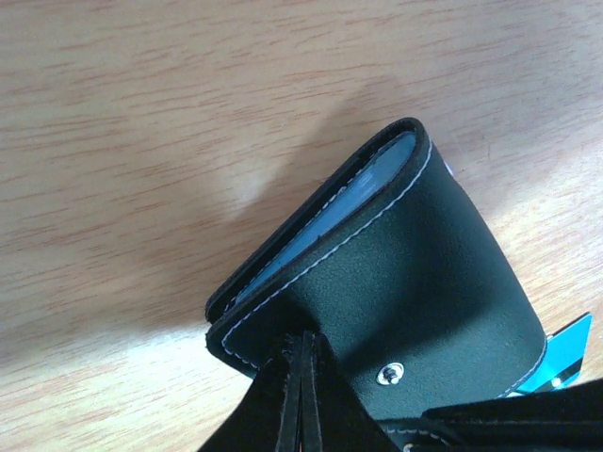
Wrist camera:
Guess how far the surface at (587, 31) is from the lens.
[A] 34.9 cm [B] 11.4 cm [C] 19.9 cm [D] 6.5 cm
B
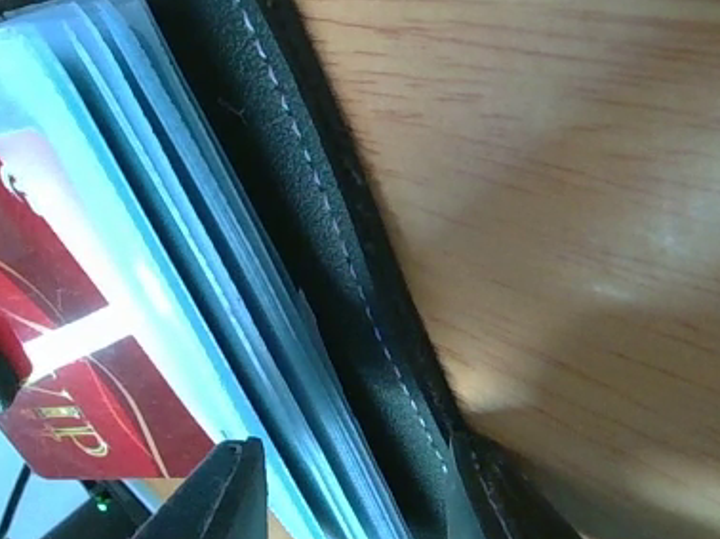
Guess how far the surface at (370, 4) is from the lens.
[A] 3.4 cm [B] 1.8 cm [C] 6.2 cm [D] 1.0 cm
C
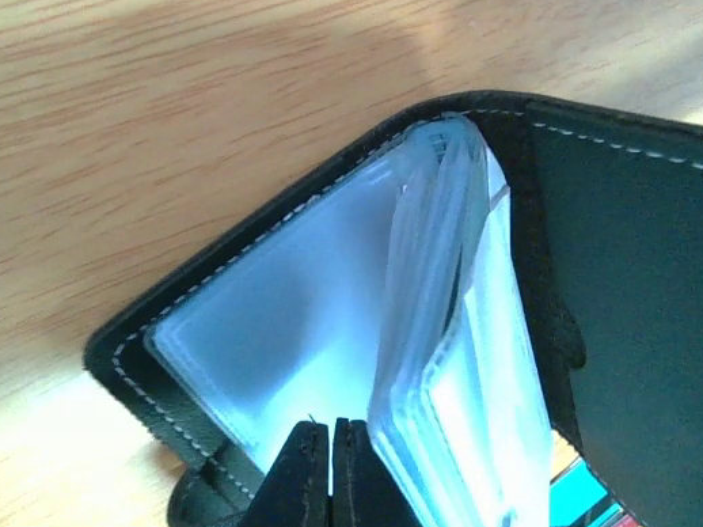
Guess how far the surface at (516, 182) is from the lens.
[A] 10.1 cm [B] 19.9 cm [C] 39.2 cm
A
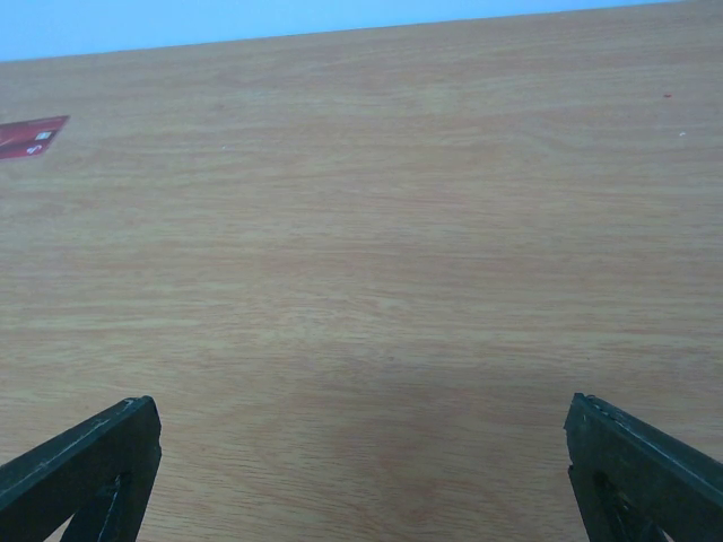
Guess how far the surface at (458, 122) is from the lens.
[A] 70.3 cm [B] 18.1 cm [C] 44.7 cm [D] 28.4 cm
D
